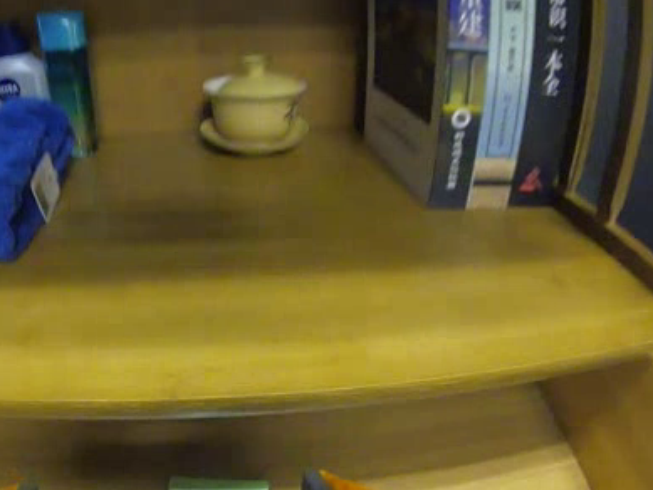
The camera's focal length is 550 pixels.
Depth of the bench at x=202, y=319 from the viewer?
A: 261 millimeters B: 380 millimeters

A

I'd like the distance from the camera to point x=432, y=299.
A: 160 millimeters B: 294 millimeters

B

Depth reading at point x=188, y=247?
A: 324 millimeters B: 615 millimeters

A

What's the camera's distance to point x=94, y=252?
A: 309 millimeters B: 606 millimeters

A

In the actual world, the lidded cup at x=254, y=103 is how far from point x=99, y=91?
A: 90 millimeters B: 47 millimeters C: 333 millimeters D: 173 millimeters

D

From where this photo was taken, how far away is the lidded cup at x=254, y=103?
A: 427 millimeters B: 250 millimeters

A

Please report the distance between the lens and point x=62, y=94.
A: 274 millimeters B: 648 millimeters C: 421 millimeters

C

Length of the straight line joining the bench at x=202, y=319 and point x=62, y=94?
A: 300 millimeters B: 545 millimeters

A

